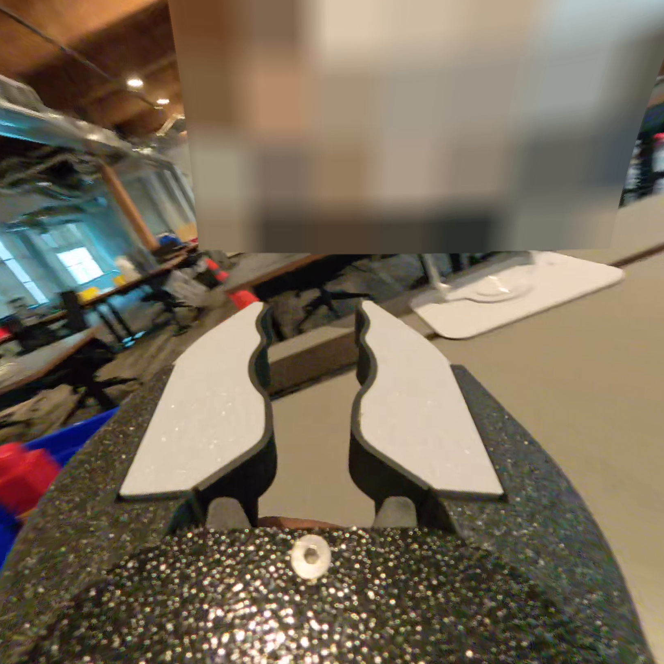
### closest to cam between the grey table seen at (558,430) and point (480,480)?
point (480,480)

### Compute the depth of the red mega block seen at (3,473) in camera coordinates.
0.27 m

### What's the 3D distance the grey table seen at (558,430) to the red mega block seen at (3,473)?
0.46 m

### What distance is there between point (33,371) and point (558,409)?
2.32 m

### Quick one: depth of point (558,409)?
0.28 m

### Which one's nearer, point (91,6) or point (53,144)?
point (91,6)

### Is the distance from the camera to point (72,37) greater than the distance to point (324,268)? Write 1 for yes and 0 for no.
1

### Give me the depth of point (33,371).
1.70 m

